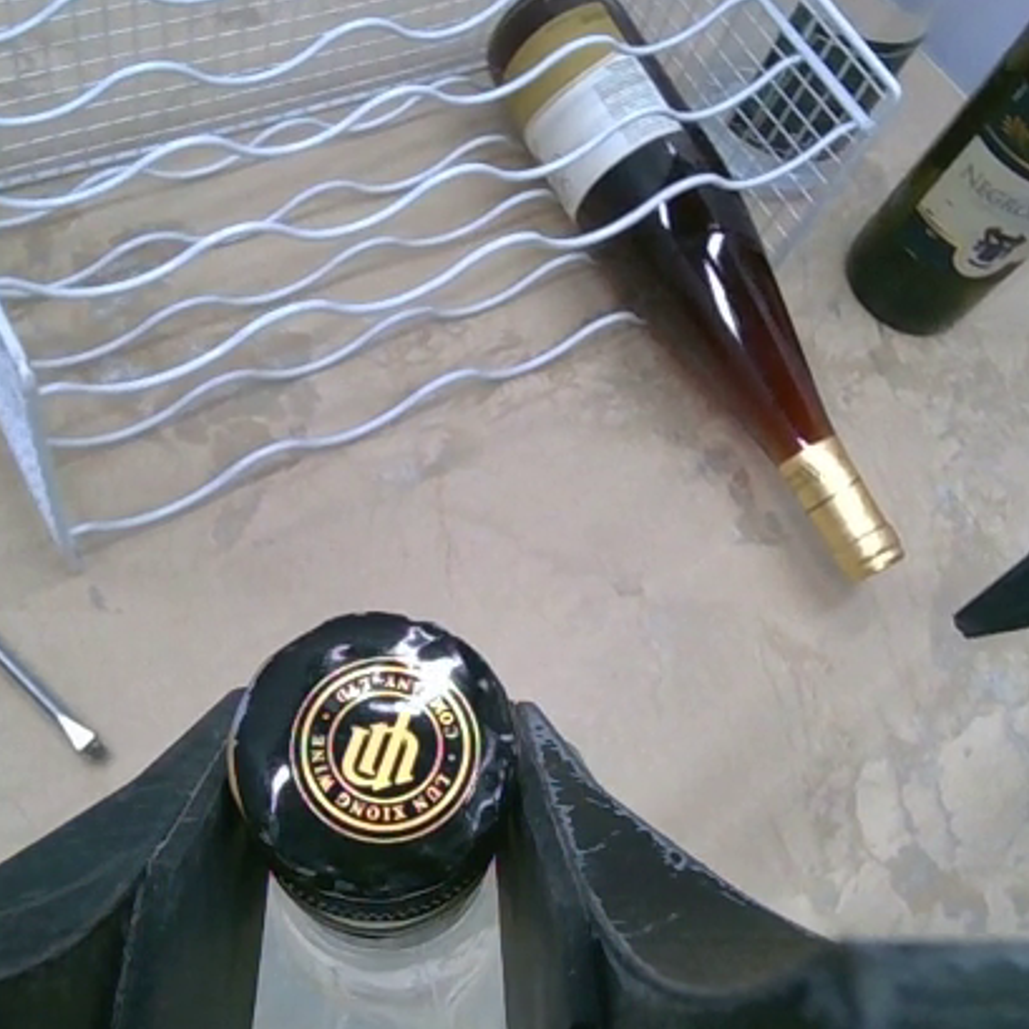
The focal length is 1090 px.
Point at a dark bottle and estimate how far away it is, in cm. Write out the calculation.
Location: (685, 255)
Endpoints: (521, 0), (894, 559)
Size in the image = √((894 - 521)² + (559 - 0)²) = 672 px
Actual size ≈ 32.1 cm
Distance = focal length · actual size / size in the image = 1090 · 32.1 / 672 = 52.1 cm
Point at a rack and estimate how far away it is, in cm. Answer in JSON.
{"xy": [240, 127], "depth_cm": 55.4}
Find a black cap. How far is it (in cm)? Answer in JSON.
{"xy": [373, 708], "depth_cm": 11.8}
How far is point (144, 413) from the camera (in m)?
0.474
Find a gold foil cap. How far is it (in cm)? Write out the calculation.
Location: (826, 481)
Endpoints: (806, 451), (880, 570)
Size in the image = √((880 - 806)² + (570 - 451)²) = 140 px
Actual size ≈ 6.2 cm
Distance = focal length · actual size / size in the image = 1090 · 6.2 / 140 = 48.3 cm
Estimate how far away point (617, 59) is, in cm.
51.4
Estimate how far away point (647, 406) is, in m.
0.538
